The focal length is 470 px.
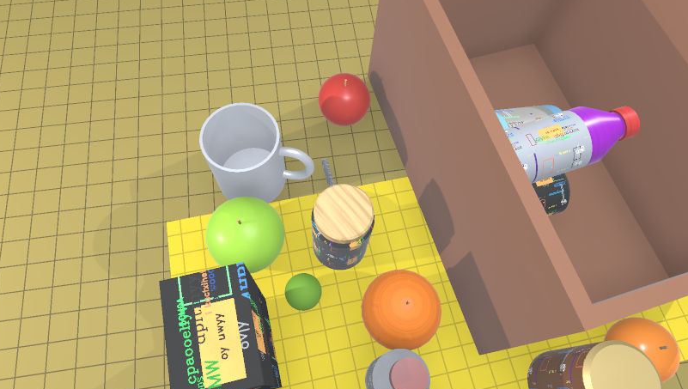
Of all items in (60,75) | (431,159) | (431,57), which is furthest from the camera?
(60,75)

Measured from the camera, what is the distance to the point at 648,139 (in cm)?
52.4

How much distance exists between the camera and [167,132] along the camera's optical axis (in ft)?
1.955

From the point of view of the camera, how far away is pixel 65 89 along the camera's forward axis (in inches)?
24.17

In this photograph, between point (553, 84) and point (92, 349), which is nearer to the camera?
point (92, 349)

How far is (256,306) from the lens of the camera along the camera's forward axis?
39.8cm

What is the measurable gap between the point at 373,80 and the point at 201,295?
1.248 feet

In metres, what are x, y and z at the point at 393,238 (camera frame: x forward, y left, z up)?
(0.554, -0.059, -0.052)

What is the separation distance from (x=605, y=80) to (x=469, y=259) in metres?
0.293

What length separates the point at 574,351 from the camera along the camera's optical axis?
1.402 ft

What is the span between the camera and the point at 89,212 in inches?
21.66

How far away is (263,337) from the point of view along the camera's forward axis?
15.67 inches

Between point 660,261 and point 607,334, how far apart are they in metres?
0.131

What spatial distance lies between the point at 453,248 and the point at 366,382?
16.5cm

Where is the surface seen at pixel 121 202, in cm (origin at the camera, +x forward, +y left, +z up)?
(55.7, 26.6, -0.9)

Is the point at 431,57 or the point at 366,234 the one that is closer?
the point at 431,57

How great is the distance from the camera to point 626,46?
0.520m

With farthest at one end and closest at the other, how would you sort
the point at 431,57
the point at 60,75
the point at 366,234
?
1. the point at 60,75
2. the point at 366,234
3. the point at 431,57

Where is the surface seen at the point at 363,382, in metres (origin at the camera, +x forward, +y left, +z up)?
(0.491, -0.021, -0.197)

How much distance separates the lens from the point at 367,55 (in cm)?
65.8

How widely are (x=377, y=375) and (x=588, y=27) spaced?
473 millimetres

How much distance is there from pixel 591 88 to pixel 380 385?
446 millimetres

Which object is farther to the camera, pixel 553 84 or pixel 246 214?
pixel 553 84
